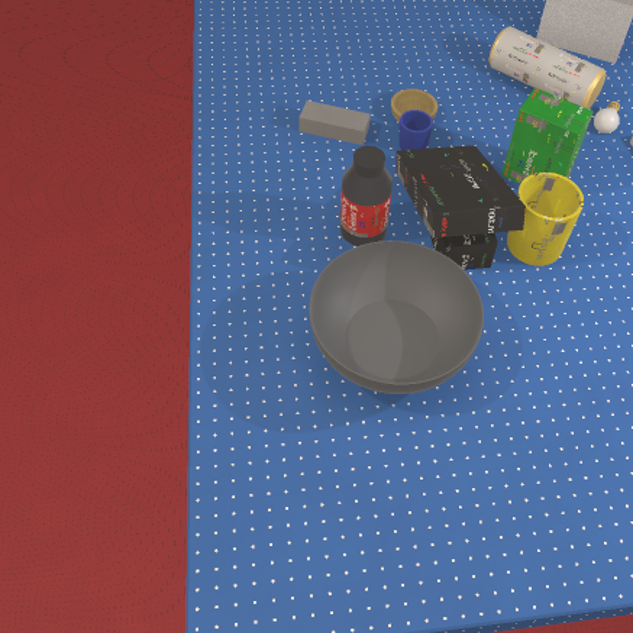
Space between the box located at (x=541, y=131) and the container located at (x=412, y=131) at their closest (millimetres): 87 mm
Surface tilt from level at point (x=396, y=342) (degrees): 0 deg
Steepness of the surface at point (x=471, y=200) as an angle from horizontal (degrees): 23 deg
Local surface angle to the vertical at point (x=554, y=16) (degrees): 0 deg
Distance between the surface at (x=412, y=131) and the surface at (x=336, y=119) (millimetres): 88 mm
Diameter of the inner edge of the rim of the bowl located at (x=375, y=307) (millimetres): 150 mm
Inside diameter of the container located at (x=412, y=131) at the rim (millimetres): 31 mm
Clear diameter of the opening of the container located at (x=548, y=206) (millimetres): 57 mm
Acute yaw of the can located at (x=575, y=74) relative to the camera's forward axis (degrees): 54 deg
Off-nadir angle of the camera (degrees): 35 deg
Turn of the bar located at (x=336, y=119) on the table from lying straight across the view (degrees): 16 deg
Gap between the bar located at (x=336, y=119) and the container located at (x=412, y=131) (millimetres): 36 mm
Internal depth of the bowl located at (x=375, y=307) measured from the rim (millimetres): 48 mm
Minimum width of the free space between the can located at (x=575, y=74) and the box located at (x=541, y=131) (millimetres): 97 mm
